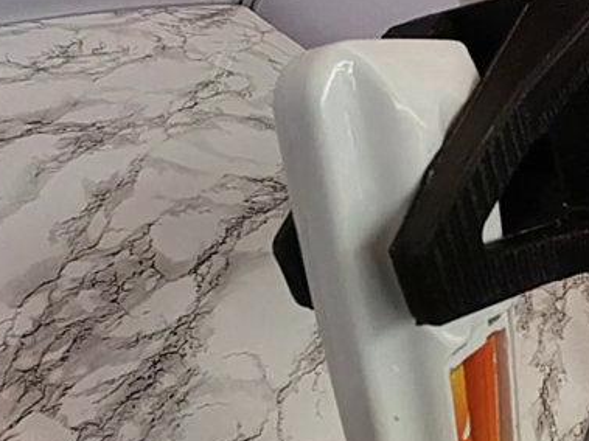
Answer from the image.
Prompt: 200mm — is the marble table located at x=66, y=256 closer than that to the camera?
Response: No

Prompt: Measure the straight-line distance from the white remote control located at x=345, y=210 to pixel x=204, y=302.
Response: 283mm

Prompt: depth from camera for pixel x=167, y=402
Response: 284mm

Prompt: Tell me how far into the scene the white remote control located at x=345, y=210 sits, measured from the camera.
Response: 79mm

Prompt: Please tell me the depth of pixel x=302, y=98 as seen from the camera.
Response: 78mm

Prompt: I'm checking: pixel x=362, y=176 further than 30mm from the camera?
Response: Yes

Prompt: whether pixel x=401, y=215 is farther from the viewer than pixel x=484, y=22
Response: No

